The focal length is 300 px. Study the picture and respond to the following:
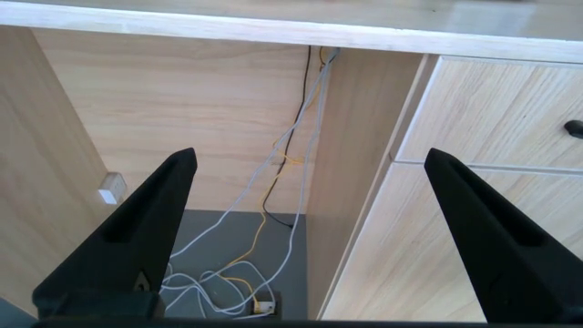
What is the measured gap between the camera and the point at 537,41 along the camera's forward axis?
256 mm

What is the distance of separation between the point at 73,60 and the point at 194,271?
0.733 m

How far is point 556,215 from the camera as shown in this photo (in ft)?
1.589

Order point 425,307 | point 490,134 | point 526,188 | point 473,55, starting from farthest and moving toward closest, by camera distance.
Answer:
1. point 425,307
2. point 526,188
3. point 490,134
4. point 473,55

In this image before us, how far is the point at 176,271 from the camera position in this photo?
1070 mm

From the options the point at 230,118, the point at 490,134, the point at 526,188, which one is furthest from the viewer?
the point at 230,118

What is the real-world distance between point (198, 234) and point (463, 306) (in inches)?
34.29

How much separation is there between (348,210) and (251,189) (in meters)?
0.632

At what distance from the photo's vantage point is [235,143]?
957 millimetres

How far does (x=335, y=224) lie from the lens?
2.094ft

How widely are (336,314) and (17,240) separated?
0.794 metres

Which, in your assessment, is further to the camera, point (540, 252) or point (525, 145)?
point (525, 145)

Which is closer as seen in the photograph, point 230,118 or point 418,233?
point 418,233

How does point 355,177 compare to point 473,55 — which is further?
point 355,177

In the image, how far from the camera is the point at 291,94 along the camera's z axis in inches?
32.08

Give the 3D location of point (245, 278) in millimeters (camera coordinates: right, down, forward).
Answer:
(-150, 362, 1062)

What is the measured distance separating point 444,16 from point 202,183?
963 millimetres

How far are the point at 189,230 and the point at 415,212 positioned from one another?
930mm

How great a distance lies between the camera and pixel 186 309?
3.290 ft

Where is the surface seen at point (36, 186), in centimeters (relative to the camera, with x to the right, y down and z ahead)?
(-63.4, 2.8, 76.9)

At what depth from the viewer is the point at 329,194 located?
72.4cm

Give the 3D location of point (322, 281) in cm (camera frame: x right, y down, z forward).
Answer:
(8.7, 26.9, 76.6)

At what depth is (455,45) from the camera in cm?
26.0
